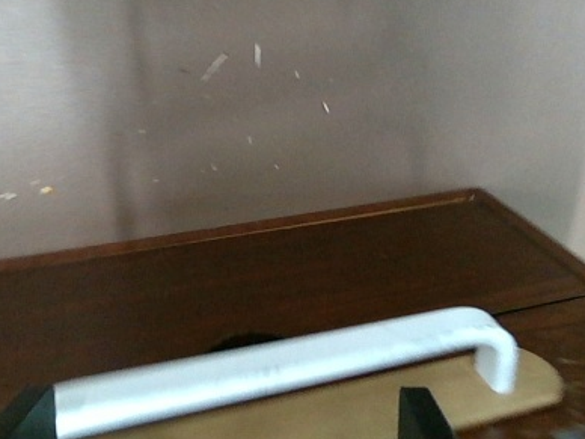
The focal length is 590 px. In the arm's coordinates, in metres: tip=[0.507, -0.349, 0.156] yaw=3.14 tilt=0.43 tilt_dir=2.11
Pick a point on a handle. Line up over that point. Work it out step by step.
Handle: at (104, 402)
Where the gripper would land: (226, 400)
Error right in the picture ≈ -0.034 m
Error up in the picture ≈ 0.005 m
Picture right, in the arm's axes = (cos(yaw), sin(yaw)) = (cos(3.14), sin(3.14)) = (-1.000, 0.002)
Picture up, in the arm's axes = (-sin(yaw), cos(yaw)) = (-0.002, -1.000)
Move = error right × picture right + error up × picture up = -0.034 × (-1.000, 0.002) + 0.005 × (-0.002, -1.000) = (0.034, -0.005) m
Target = tip + move = (0.507, -0.349) + (0.034, -0.005) = (0.541, -0.354) m
Distance to move = √(0.034² + (-0.005)²) = 0.034 m
Lined up already (within 0.02 m)? 0.034 ≥ 0.02, so no
